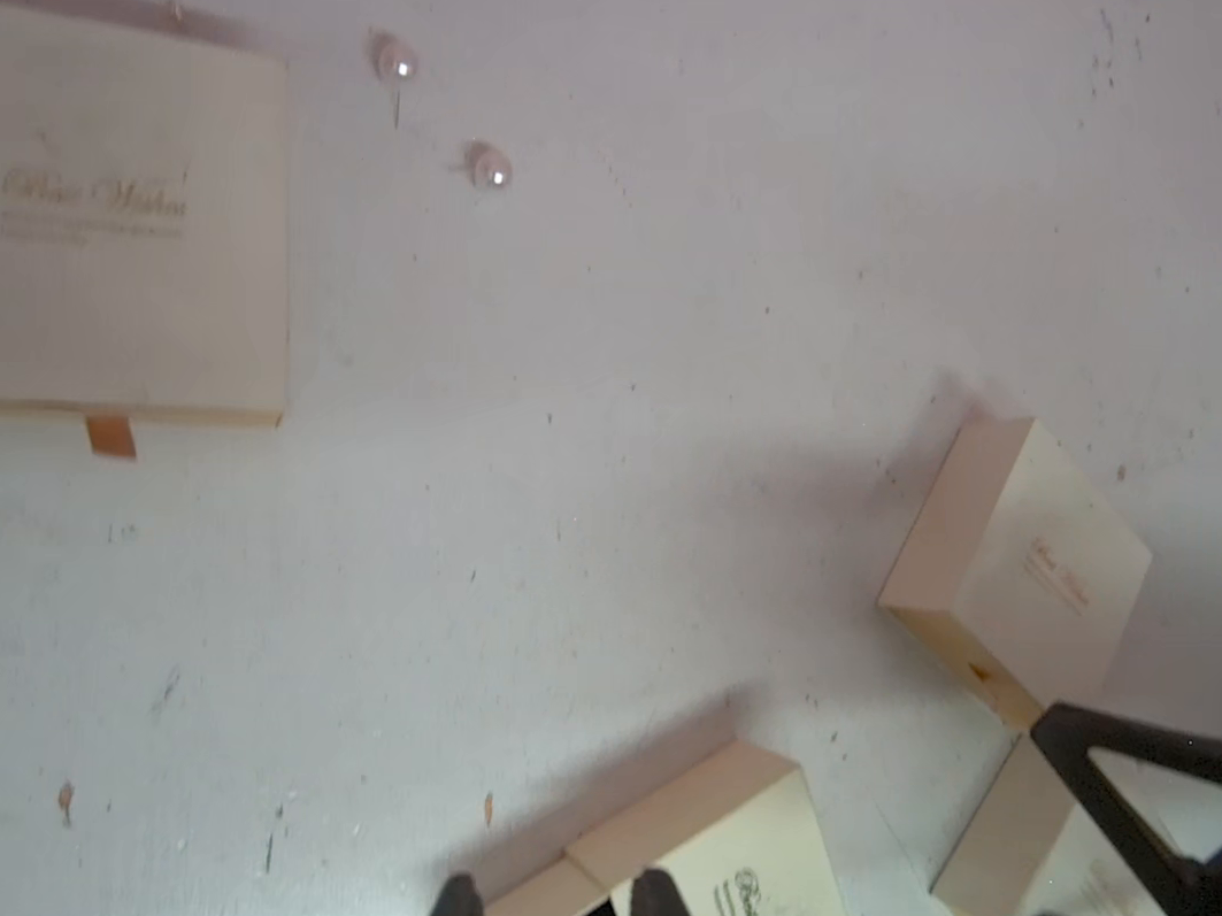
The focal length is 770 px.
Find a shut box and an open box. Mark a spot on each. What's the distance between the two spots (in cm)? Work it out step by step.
Shut box: pixel (77, 192), depth ~ 19.0 cm
Open box: pixel (738, 887), depth ~ 25.2 cm
Gap across the image ~ 26.1 cm
Depth gap = 25.2 - 19.0 = 6.2 cm
Straight-line distance = sqrt(gap across the image**2 + depth gap**2) = sqrt(26.1**2 + 6.2**2) = 26.8 cm
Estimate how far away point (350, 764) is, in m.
0.239
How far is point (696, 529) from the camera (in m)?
0.293
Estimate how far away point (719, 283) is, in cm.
30.5
